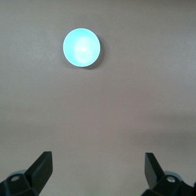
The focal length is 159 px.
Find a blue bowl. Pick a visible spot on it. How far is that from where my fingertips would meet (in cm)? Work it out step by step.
Where the fingertips would meet: at (99, 156), depth: about 16.4 cm
Blue bowl: at (81, 47), depth: about 53.7 cm
Forward = object depth - fingertip depth = 53.7 - 16.4 = 37.3 cm
Right of the fingertips: about -8.7 cm
Down from the fingertips: about -23.4 cm
Total distance = sqrt(forward^2 + right^2 + down^2) = sqrt(37.3^2 + (-8.7)^2 + (-23.4)^2) = 44.9 cm
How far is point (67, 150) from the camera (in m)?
0.603
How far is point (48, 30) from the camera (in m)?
0.540
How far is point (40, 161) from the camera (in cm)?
12.8
